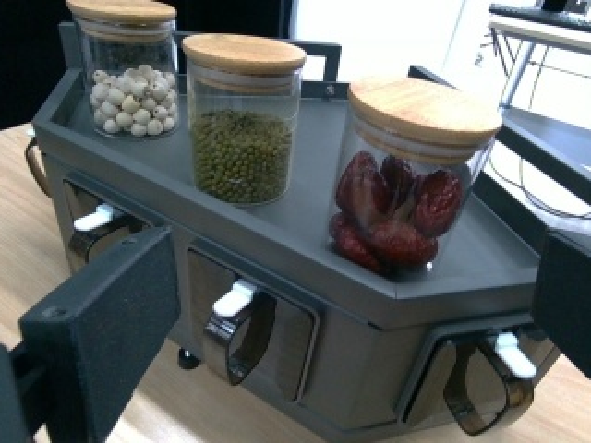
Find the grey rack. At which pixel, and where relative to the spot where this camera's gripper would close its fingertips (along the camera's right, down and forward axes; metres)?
(316,229), offset (-0.003, -0.001, 0.124)

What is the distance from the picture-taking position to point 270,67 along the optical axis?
0.655ft

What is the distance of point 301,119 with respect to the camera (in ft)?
1.232

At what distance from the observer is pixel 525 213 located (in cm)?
24.8

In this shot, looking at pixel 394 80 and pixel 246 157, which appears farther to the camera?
pixel 246 157

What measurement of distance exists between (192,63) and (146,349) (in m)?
0.164

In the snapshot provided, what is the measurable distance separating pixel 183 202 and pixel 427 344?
0.470 ft

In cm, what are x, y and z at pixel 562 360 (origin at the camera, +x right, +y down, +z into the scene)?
(23.1, 12.1, 33.2)

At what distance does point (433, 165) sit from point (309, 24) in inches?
71.23

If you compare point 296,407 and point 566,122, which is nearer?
point 296,407

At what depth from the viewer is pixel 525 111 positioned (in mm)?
1589

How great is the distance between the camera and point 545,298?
0.298 ft

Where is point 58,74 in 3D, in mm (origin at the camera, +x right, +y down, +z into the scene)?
(-728, -453, 1271)

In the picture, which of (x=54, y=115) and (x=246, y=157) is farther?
(x=54, y=115)

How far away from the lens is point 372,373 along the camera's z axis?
200 mm

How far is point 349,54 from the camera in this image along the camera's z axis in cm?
173.9

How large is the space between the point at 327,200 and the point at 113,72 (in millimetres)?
167

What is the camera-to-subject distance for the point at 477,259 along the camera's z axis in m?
0.229
